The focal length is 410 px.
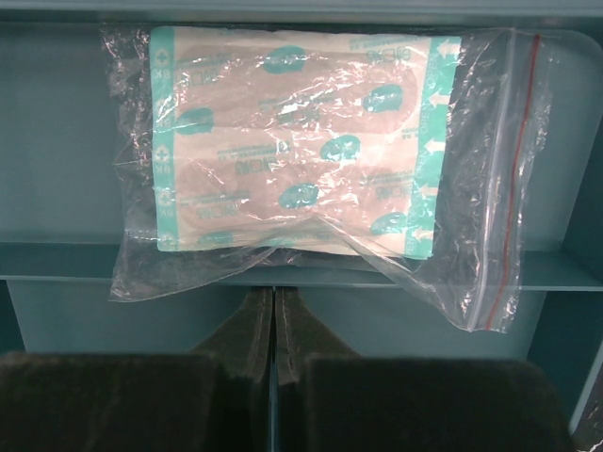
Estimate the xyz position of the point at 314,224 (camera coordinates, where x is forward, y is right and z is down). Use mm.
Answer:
(158, 5, -1)

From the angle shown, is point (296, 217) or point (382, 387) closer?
point (382, 387)

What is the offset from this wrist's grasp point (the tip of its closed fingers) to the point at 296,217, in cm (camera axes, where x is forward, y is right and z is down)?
(0.9, 0.8, -2.4)

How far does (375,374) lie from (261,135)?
12.6 centimetres

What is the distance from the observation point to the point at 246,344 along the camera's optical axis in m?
0.082

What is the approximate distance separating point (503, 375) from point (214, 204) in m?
0.133

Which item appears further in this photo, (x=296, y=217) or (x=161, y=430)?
(x=296, y=217)

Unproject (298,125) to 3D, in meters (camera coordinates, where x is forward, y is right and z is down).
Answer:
(0.150, -0.001, -0.037)

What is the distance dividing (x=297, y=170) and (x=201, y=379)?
0.410 feet

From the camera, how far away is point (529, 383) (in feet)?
0.111

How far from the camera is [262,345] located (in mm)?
84

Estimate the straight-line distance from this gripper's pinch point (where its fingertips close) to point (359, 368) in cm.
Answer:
11.7

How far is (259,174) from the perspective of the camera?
15.3 cm

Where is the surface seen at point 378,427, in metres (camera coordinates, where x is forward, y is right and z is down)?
(0.030, 0.006, 0.015)

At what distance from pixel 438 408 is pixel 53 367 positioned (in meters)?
0.031

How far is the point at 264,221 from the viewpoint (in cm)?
15.8

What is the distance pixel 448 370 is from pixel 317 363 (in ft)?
0.035

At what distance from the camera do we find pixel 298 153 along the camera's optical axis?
0.152 m

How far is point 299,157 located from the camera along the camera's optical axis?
153mm

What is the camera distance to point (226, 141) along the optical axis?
5.86 inches

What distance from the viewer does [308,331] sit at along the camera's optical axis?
9.1 cm
